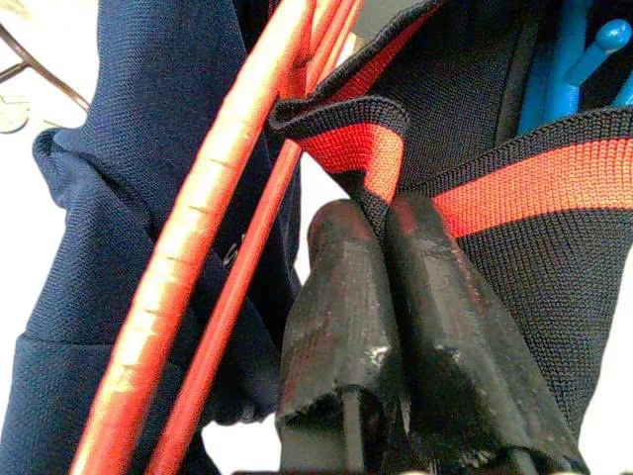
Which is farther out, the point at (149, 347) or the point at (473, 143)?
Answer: the point at (473, 143)
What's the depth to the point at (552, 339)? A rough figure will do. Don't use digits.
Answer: eighty-four millimetres
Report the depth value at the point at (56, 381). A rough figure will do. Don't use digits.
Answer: one hundred seven millimetres
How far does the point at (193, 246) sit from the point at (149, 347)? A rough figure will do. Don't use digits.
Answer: eighteen millimetres
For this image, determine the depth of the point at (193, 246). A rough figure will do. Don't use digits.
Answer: seventy millimetres
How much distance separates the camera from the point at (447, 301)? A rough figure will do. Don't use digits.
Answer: fifty-nine millimetres
